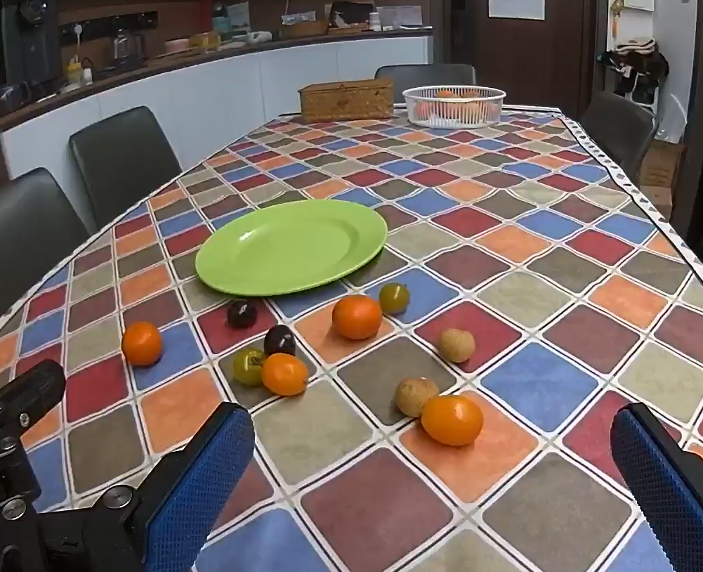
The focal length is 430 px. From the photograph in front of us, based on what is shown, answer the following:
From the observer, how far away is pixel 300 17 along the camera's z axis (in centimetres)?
211.8

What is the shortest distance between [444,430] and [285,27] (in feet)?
7.967

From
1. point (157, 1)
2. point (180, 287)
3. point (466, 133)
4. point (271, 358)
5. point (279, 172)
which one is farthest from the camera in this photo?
point (157, 1)

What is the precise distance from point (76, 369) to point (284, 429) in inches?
9.47

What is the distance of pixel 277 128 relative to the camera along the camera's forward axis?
1.138 metres

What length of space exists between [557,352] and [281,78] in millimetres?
2188

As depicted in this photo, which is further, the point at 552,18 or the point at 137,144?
the point at 552,18

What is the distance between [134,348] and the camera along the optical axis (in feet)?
1.116

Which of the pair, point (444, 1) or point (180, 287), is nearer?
point (180, 287)

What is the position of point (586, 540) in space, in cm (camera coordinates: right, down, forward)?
(12.1, 14.2, 18.2)

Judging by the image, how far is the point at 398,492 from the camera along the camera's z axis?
0.234 metres

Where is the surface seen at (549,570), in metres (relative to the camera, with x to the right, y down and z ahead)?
(0.095, 0.151, 0.173)

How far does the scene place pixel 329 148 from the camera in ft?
2.875

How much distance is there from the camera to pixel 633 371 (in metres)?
0.278

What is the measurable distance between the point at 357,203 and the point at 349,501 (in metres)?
0.440

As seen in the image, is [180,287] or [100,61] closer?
[180,287]

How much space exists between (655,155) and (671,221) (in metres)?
0.355

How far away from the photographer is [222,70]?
1.734 metres

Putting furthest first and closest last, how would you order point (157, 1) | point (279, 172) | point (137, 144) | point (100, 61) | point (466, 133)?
1. point (157, 1)
2. point (100, 61)
3. point (137, 144)
4. point (466, 133)
5. point (279, 172)

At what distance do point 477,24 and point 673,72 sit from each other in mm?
1149

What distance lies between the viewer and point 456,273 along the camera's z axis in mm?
423

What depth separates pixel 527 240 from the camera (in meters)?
0.464

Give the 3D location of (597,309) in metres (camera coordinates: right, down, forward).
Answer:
(0.221, 0.023, 0.347)
